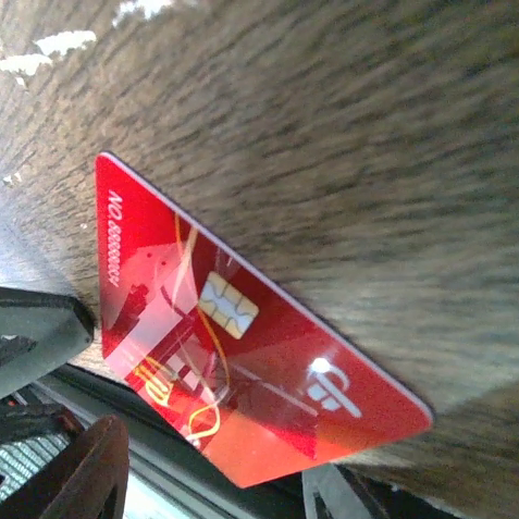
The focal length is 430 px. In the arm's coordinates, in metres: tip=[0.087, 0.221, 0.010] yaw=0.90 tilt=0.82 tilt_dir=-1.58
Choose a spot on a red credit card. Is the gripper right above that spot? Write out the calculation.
Red credit card: pixel (211, 329)
Going straight down, the gripper lands at: (220, 414)
Gap right in the picture ≈ -0.001 m
Gap up in the picture ≈ 0.036 m
Picture right, in the arm's axes = (cos(yaw), sin(yaw)) = (cos(0.90), sin(0.90)) = (0.622, 0.783)
Picture up, in the arm's axes = (-sin(yaw), cos(yaw)) = (-0.783, 0.622)
Move = gap right * picture right + gap up * picture up = -0.001 * (0.622, 0.783) + 0.036 * (-0.783, 0.622) = (-0.029, 0.022) m
Goal = tip + move = (0.087, 0.221) + (-0.029, 0.022) = (0.058, 0.243) m
Distance to move = sqrt((-0.029)^2 + 0.022^2) = 0.036 m
Lined up (within 0.02 m)? 0.036 >= 0.02, so no
